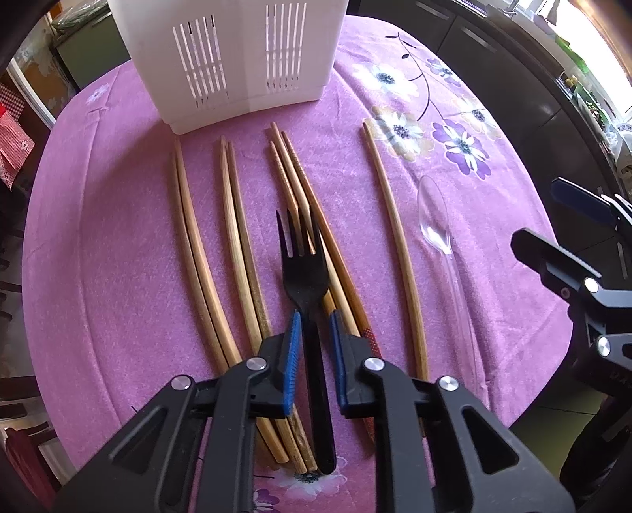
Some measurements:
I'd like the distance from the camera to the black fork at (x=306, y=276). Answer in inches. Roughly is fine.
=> About 5 in
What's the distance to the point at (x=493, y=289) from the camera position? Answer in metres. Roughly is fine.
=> About 0.15 m
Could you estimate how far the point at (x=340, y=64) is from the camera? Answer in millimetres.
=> About 197 mm
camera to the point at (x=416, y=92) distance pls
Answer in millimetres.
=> About 199 mm
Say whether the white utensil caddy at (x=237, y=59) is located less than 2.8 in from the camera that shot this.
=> No
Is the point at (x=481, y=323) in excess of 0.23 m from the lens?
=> No
